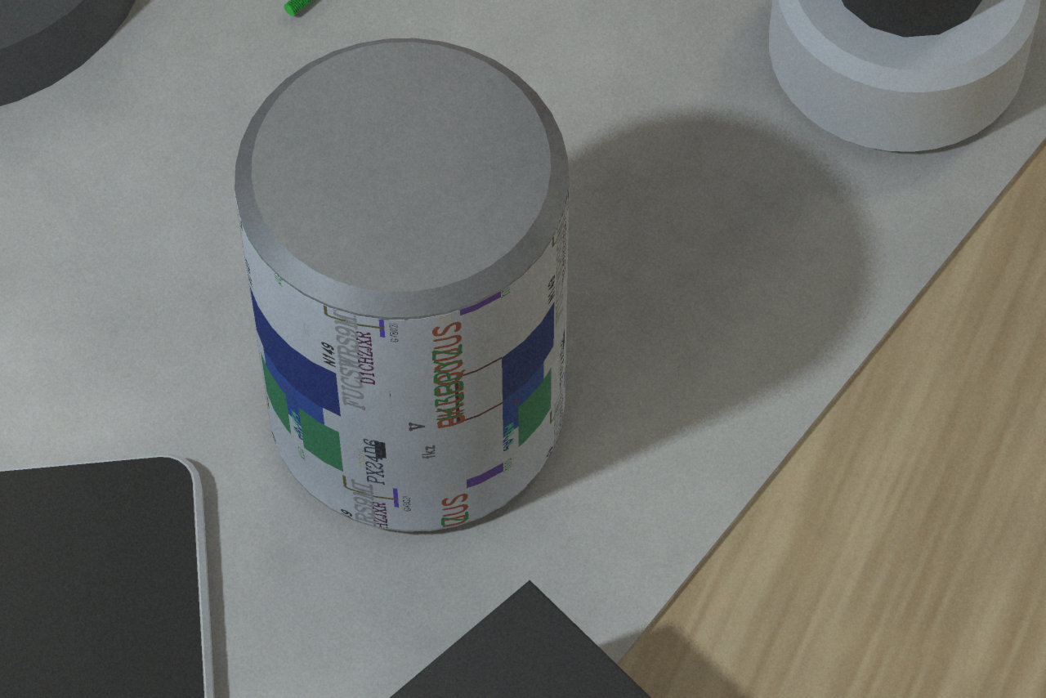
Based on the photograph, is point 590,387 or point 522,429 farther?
point 590,387

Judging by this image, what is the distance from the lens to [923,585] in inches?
29.34

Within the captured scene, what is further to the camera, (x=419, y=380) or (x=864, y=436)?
(x=864, y=436)

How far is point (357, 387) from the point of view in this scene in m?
0.687

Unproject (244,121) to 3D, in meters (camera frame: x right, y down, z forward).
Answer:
(-0.074, -0.060, 0.812)

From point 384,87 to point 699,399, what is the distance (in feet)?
0.441

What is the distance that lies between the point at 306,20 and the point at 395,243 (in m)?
0.181

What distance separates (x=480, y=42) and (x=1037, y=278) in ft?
0.531

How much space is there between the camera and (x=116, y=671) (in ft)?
2.371

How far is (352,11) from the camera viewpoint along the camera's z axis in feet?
2.722

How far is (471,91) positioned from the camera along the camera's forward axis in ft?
2.239

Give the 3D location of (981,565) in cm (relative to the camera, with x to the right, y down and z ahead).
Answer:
(11.2, 5.3, 74.8)

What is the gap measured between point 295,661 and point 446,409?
0.265ft

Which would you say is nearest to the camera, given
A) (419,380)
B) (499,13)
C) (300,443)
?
(419,380)

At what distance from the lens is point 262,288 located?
0.680m

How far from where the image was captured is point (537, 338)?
0.696m

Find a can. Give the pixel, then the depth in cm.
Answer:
[408,279], 65.8 cm

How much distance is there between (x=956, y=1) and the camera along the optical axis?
773mm
